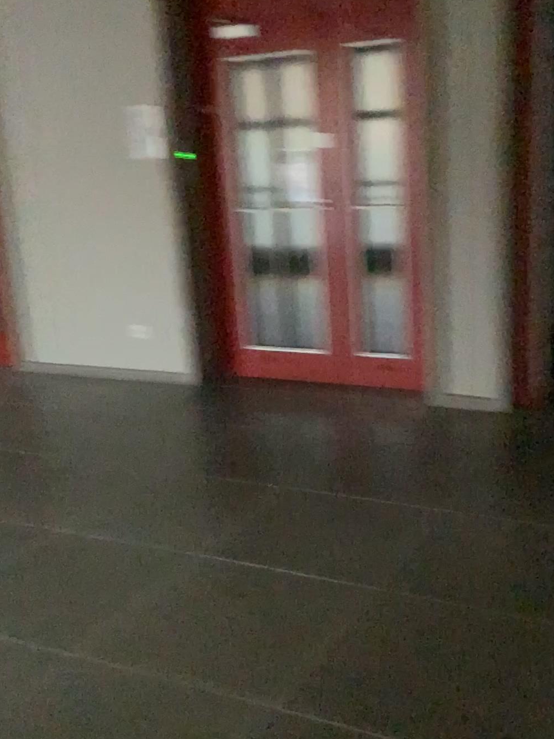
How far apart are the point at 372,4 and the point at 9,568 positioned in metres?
3.41

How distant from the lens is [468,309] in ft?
15.4

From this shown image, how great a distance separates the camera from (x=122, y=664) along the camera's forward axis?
2.58 m

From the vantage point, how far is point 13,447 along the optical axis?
453cm

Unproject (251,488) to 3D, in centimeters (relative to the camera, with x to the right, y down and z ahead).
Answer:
(-11, 52, 383)

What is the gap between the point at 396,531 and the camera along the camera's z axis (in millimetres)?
3335

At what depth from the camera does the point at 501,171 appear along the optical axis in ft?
14.7

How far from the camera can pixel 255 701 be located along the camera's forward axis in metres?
2.36

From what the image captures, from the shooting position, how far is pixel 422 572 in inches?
118

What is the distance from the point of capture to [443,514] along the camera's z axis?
344cm

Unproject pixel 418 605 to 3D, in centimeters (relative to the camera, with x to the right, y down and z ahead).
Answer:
(44, 74, 278)

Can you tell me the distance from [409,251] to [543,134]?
35.7 inches

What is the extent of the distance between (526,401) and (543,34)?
187 cm

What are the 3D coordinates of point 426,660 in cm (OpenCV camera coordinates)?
(42, 82, 249)

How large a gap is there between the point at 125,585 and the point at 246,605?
46 cm

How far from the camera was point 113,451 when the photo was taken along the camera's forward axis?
14.4 ft

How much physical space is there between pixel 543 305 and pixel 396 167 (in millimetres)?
1096
